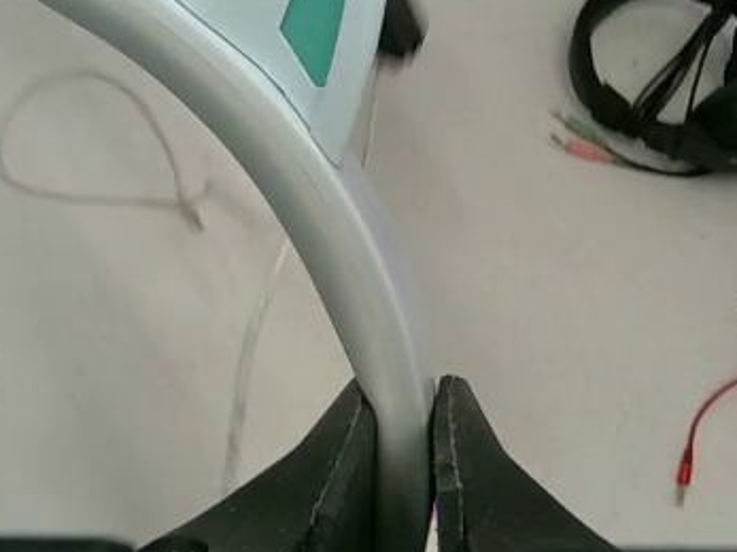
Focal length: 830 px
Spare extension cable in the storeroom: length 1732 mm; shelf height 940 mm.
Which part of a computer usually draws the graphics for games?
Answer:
the graphics card (GPU)
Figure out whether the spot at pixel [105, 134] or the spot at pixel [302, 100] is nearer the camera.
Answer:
the spot at pixel [302, 100]
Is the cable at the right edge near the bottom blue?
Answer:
No, that cable is red.
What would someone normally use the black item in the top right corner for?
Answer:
It's a headset, normally used for listening to audio.
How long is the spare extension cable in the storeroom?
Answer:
1732 mm
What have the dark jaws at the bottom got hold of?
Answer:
a curved, silvery-grey band
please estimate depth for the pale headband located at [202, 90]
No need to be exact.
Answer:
11 cm
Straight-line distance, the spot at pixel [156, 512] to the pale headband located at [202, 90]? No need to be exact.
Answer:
39 cm
